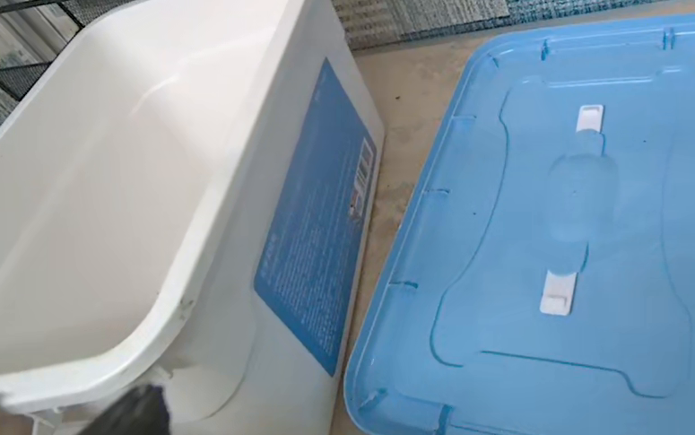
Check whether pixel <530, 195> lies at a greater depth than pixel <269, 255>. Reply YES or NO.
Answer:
YES
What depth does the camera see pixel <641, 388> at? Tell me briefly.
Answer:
The camera is separated from pixel <641, 388> by 13 inches.
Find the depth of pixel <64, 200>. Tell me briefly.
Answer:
The depth of pixel <64, 200> is 20 inches.
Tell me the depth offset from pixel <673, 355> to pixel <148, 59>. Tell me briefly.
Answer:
The camera's distance to pixel <148, 59> is greater than its distance to pixel <673, 355> by 10 inches.
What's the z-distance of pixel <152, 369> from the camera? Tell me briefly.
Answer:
Pixel <152, 369> has a depth from the camera of 11 inches.
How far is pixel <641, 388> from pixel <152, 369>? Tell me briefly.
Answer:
The distance from pixel <641, 388> to pixel <152, 369> is 9 inches.
